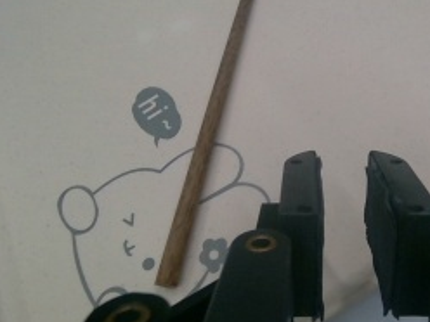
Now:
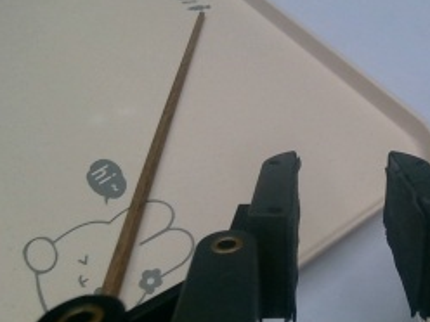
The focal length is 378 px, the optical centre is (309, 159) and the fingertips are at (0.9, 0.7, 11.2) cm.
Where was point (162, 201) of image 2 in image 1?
[228, 145]
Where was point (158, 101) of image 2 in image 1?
[224, 12]
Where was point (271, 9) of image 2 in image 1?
out of view
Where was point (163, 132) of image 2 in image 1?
[233, 55]
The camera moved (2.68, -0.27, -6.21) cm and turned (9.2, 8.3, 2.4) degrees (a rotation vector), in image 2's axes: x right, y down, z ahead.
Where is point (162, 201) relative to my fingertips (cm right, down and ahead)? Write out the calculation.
Same point in image 1: (228, 145)
Lens distortion: small
Without the rotation = (228, 145) rotated by (-9.2, -8.3, -2.4) degrees = (168, 212)
Disparity in y = 212 - 201 = 11 px
Pixels from centre = 212 - 159 = 53 px
Depth = (focal length · move down - pixels from centre · move ahead) / disparity = (378 · (-0.27) - 53 · (-6.21)) / 11 = (-102.06 - (-329.13)) / 11 = 227.07 / 11 = 20.6 cm
Right of the camera = (x - centre x) · depth / focal length = (162 - 309) · 20.6 / 378 = -8.0 cm
Down from the camera = (y - centre y) · depth / focal length = (201 - 159) · 20.6 / 378 = 2.3 cm
From the fingertips = (right, down, depth) - fingertips = (-8.0, 2.3, 20.6) - (0.9, 0.7, 11.2) = (-8.9, 1.6, 9.4) cm
Is that point where the fingertips would close? no
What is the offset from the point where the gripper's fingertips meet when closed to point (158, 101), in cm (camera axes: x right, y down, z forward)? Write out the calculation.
Same point in image 1: (224, 12)
Lens distortion: small
Without the rotation = (224, 12) rotated by (-9.2, -8.3, -2.4) degrees = (165, 78)
Disparity in y = 78 - 101 = -23 px
Pixels from centre = 78 - 159 = -81 px
Depth = (focal length · move down - pixels from centre · move ahead) / disparity = (378 · (-0.27) - (-81) · (-6.21)) / (-23) = (-102.06 - 503.01) / (-23) = -605.07 / (-23) = 26.3 cm
Right of the camera = (x - centre x) · depth / focal length = (158 - 309) · 26.3 / 378 = -10.5 cm
Down from the camera = (y - centre y) · depth / focal length = (101 - 159) · 26.3 / 378 = -4.0 cm
From the fingertips = (right, down, depth) - fingertips = (-10.5, -4.0, 26.3) - (0.9, 0.7, 11.2) = (-11.4, -4.7, 15.1) cm
Is that point where the fingertips would close? no
